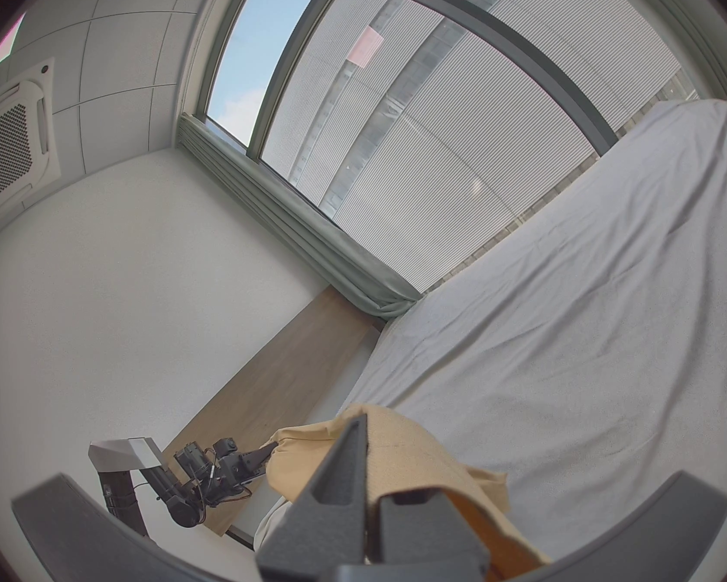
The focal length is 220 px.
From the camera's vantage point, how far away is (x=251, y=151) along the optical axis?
1.453m

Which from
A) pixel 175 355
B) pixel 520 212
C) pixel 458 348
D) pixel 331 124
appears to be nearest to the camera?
pixel 458 348

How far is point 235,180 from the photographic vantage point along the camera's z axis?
1.413 m

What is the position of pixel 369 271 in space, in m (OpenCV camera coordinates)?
(0.037, -0.117, 1.368)

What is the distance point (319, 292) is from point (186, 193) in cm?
131.8

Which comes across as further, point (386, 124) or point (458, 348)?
point (386, 124)

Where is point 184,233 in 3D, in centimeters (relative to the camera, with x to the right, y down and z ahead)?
(-116.7, -38.0, 121.0)

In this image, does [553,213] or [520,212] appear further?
[520,212]

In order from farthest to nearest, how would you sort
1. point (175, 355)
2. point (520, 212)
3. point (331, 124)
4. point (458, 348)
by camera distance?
point (331, 124), point (520, 212), point (175, 355), point (458, 348)

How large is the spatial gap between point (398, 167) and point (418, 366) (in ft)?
3.339

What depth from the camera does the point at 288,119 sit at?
125.3cm

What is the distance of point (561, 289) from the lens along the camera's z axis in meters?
0.405

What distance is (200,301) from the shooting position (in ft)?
3.472

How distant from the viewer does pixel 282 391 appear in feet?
3.237

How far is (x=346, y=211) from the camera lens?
4.611 ft

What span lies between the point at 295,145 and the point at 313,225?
1.942 feet

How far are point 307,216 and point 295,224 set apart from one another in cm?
10.9

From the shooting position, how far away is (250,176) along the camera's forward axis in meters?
1.356

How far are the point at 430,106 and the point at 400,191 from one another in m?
0.479

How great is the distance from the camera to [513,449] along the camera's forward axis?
0.840 feet

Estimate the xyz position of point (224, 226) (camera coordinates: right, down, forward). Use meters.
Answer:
(-0.974, -0.457, 1.401)

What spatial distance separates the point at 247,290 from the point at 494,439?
52.48 inches
